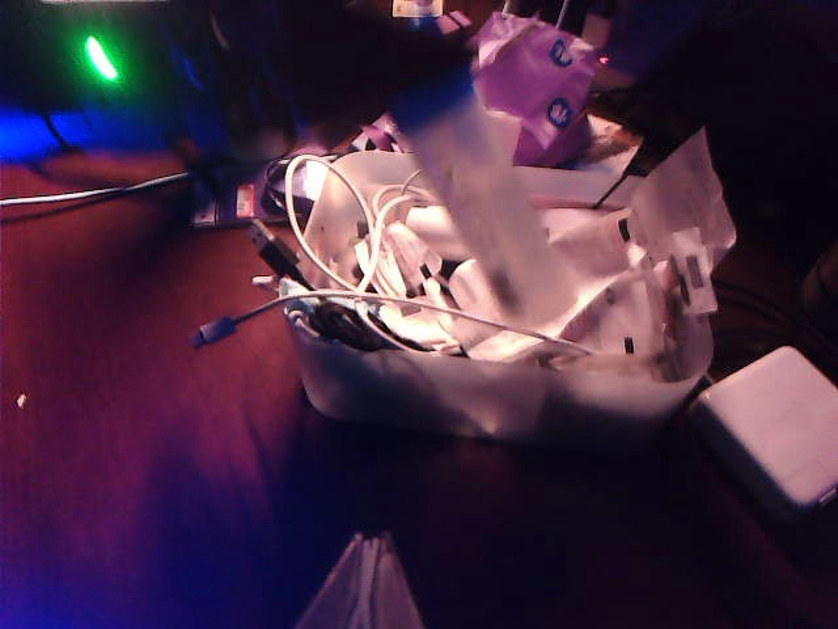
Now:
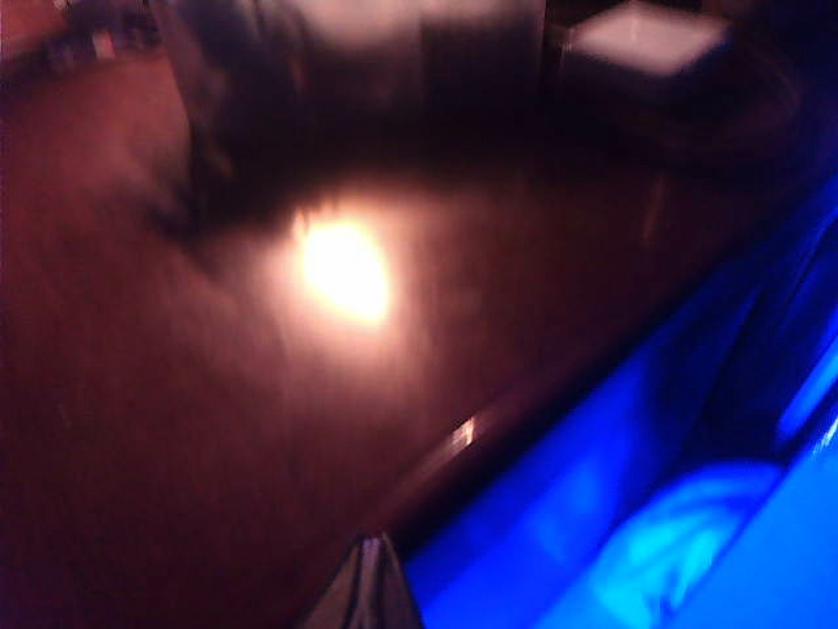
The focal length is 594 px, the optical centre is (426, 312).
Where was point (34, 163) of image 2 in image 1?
[158, 399]
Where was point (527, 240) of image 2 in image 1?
out of view
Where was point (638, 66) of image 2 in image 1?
[767, 473]
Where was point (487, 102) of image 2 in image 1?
[597, 444]
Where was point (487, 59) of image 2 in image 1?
[607, 426]
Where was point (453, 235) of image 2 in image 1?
out of view
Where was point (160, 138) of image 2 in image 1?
[275, 391]
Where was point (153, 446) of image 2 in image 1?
out of view
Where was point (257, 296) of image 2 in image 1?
out of view
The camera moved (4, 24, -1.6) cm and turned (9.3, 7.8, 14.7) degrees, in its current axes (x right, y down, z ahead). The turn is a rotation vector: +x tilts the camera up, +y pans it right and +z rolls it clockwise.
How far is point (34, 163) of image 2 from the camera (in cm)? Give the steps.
Same point in image 1: (158, 399)
Lens distortion: small
Corrected for the turn = (158, 399) rotated by (-9.3, -7.8, -14.7) degrees = (87, 597)
Disparity in y = 597 - 163 = 434 px
Pixels from centre = 597 - 312 = 285 px
Depth = (focal length * move down - pixels from centre * move ahead) / disparity = (594 * 24 - 285 * (-1.6)) / 434 = (14256 - (-456)) / 434 = 14712 / 434 = 33.9 cm
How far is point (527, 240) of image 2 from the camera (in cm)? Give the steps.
Same point in image 1: out of view, so can't triangulate
Depth by eye: about 27.5 cm
